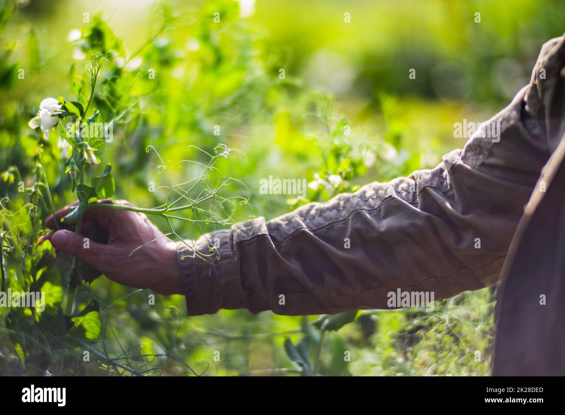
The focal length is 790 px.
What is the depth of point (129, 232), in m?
0.948
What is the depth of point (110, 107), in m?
1.024
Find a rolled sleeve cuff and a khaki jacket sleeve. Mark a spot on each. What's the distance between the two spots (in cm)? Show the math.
Rolled sleeve cuff: at (209, 274), depth ≈ 96.5 cm
Khaki jacket sleeve: at (384, 230), depth ≈ 97.2 cm
Gap in the image plane ≈ 22.1 cm
Depth gap = 97.2 - 96.5 = 0.7 cm
Straight-line distance = sqrt(gap in the image plane^2 + depth gap^2) = sqrt(22.1^2 + 0.7^2) = 22.1 cm
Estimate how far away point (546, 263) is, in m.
0.851
